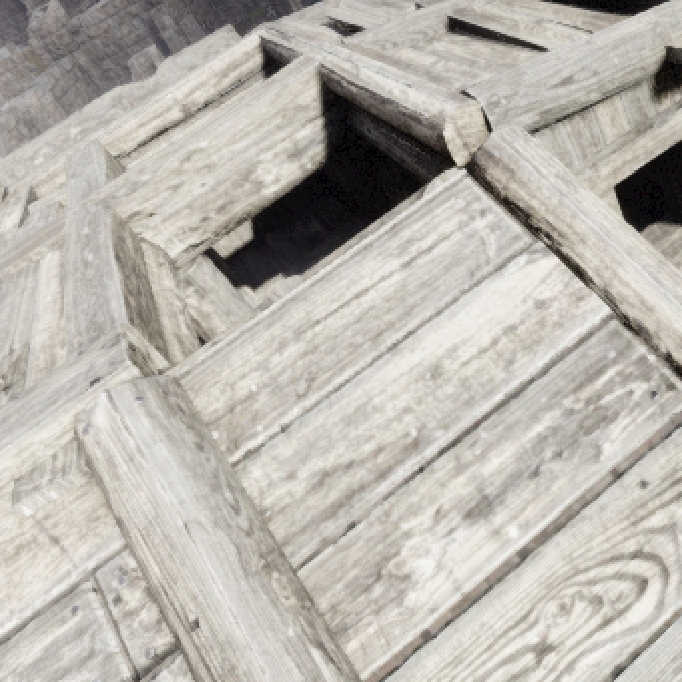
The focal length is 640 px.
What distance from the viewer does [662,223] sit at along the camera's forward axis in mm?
5050

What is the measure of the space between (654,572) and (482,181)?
213cm

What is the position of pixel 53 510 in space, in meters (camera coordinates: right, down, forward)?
(-1.39, 0.81, 3.58)

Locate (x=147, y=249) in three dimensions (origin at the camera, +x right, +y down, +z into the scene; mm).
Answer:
(-1544, -782, 5501)

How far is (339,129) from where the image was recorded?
18.6 ft

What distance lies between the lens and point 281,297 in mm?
3652

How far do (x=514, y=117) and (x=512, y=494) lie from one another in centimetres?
215

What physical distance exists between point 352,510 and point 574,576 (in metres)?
1.04

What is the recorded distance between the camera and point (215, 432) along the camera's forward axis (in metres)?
3.48

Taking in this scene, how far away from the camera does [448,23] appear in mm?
5395

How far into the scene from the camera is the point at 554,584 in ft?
9.32

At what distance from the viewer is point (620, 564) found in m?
2.79

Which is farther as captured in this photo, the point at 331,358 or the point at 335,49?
the point at 335,49

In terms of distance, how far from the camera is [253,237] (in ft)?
35.9

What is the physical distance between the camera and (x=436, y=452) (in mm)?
3144

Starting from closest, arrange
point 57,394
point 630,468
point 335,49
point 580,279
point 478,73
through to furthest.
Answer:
point 630,468
point 580,279
point 57,394
point 478,73
point 335,49

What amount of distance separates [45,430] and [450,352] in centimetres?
205

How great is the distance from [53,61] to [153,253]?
29.5m

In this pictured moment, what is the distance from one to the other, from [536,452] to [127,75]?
105 feet

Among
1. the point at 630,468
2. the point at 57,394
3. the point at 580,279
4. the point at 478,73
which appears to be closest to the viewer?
the point at 630,468

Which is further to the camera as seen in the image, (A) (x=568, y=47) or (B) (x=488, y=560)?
(A) (x=568, y=47)

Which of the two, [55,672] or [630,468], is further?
[55,672]

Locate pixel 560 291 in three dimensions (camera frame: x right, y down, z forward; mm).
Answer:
(1149, -258, 3202)
